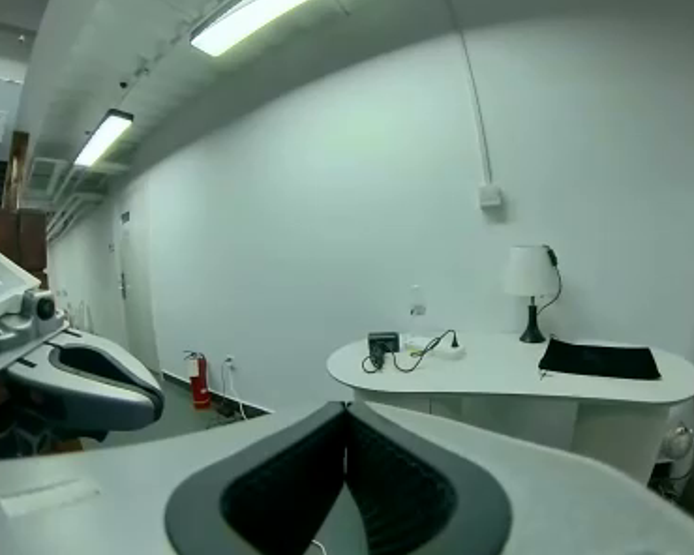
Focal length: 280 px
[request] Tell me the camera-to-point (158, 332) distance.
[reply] 261.7 centimeters.
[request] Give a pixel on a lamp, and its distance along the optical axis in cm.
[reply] (529, 274), 87.3 centimeters
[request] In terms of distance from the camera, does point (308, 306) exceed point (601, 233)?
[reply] Yes.
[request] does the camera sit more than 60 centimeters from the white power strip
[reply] Yes.
